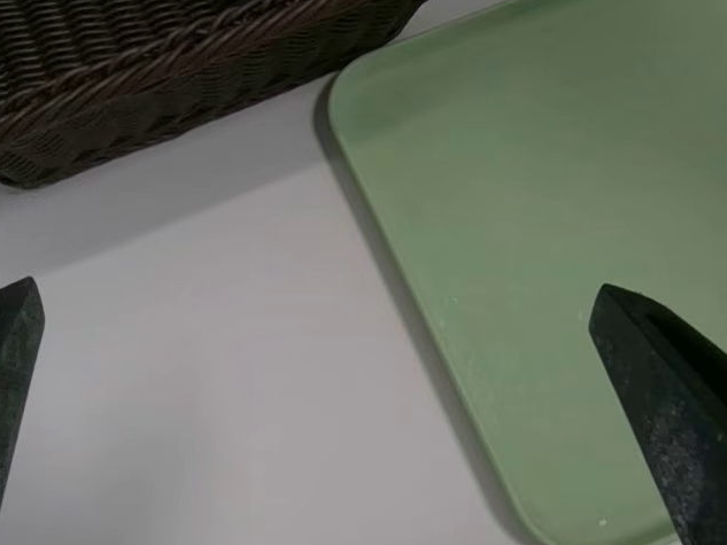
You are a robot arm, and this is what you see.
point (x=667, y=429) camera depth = 0.105 metres
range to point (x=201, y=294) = 0.358 metres
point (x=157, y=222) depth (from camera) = 0.373 metres
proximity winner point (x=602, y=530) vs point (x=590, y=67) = point (x=602, y=530)
